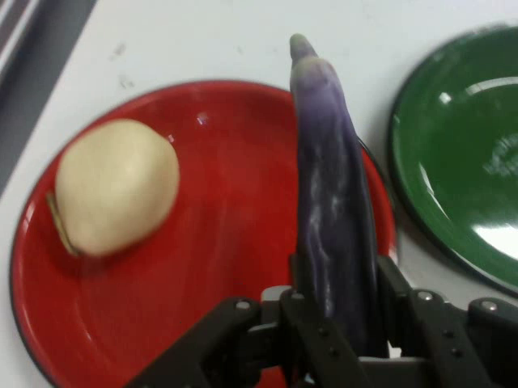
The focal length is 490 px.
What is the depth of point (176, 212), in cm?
35.0
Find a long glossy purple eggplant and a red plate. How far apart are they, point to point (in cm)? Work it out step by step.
Long glossy purple eggplant: at (337, 238), depth ≈ 16.8 cm
Red plate: at (95, 319), depth ≈ 32.0 cm
Offset in the image plane ≈ 14.8 cm
Depth offset = 32.0 - 16.8 = 15.2 cm
Straight-line distance = sqrt(offset in the image plane^2 + depth offset^2) = sqrt(14.8^2 + 15.2^2) = 21.2 cm
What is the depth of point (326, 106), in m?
0.18
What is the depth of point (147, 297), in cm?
32.5
